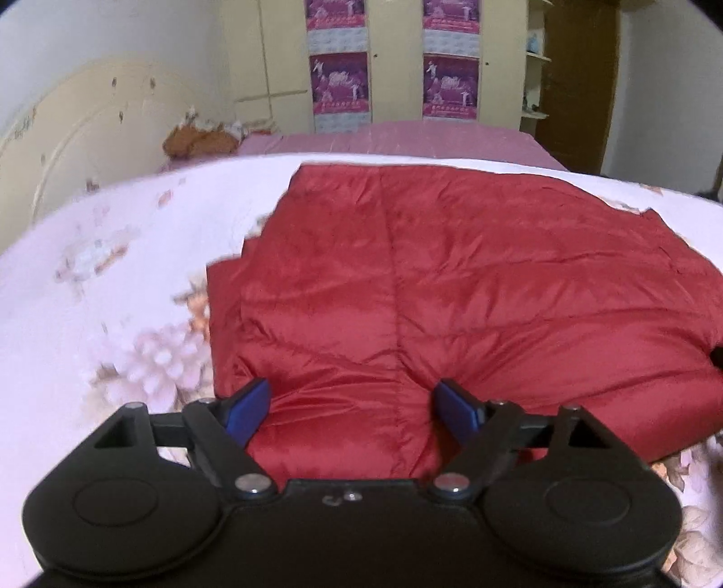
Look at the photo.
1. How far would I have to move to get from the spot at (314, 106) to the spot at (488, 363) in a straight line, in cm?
234.4 cm
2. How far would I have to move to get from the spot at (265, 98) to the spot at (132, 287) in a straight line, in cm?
225.1 cm
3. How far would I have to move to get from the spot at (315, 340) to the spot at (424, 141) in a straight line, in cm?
149.3 cm
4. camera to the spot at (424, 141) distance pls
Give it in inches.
54.8 in
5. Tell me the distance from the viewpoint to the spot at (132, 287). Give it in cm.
26.5 cm
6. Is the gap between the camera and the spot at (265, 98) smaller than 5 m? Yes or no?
yes
